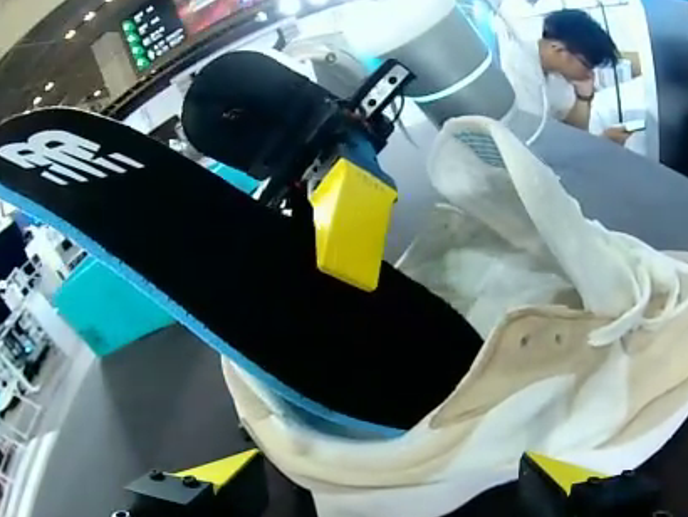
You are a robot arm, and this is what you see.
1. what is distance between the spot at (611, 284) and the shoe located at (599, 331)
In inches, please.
around 0.8 in
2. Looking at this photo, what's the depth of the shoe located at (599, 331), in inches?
around 4.0 in
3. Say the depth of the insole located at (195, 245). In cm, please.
around 9.5 cm
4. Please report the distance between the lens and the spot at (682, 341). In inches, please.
around 4.0 in
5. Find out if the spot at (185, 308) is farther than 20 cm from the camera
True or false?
false
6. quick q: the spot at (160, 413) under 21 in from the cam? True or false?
true
